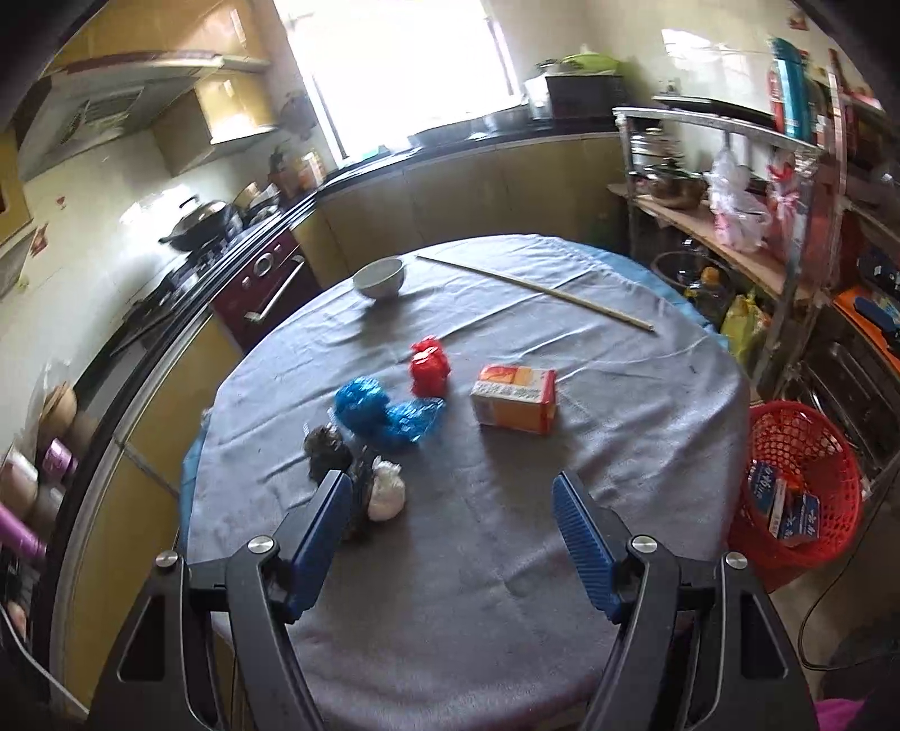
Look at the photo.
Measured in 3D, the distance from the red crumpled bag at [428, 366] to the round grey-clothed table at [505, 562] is 239 millimeters.
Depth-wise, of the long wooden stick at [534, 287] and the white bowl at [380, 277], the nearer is the long wooden stick.
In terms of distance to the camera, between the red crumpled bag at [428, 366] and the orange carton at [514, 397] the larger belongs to the red crumpled bag.
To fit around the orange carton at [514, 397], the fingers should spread 89 millimeters.
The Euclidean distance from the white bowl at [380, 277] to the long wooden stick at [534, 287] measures 311 millimeters.
